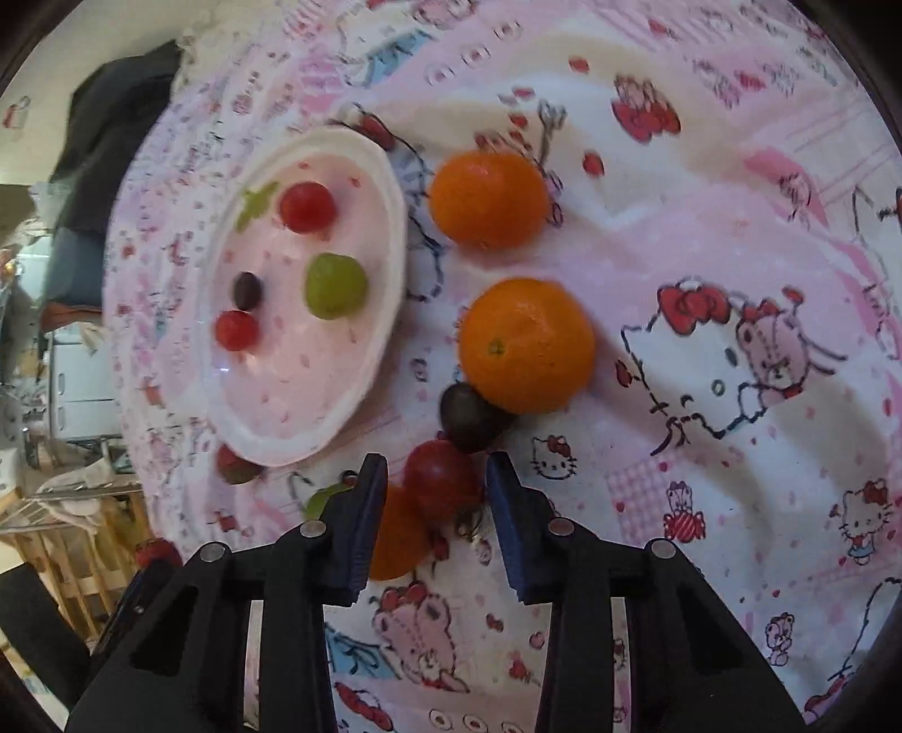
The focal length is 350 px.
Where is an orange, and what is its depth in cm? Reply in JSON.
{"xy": [527, 339], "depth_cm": 9.2}
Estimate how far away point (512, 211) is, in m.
0.10
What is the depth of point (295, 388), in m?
0.19
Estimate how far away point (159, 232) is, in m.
0.30
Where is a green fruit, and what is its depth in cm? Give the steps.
Pixel: (336, 286)
Opposite edges: (333, 319), (339, 254)
Size in pixels = sqrt((339 - 333)^2 + (319 - 254)^2) = 65 px
Physical size: about 3.1 cm
Distance = focal length * physical size / size in pixels = 350 * 3.1 / 65 = 16.7 cm
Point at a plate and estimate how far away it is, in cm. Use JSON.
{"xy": [280, 398], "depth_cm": 19.8}
